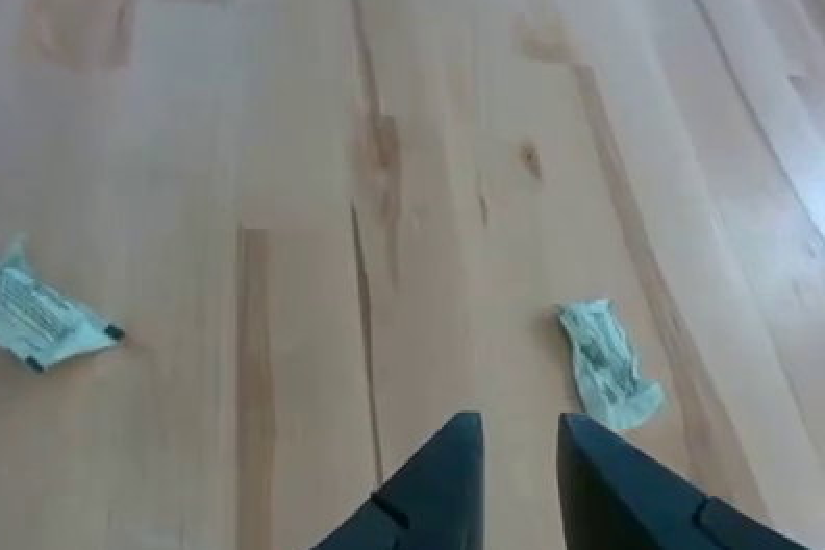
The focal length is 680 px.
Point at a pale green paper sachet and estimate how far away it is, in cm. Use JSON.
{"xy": [621, 398], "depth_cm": 25.4}
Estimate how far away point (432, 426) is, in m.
0.236
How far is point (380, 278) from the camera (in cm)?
26.0
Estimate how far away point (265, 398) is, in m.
0.226
